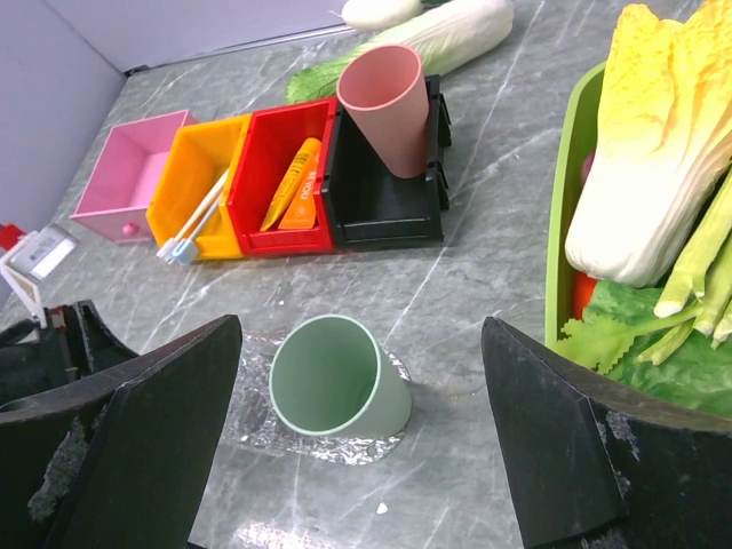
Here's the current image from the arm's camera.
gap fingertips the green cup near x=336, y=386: 269 mm
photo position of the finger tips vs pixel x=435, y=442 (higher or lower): higher
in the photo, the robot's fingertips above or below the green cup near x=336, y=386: above
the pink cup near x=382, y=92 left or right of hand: right
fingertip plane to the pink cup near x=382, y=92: 375 mm
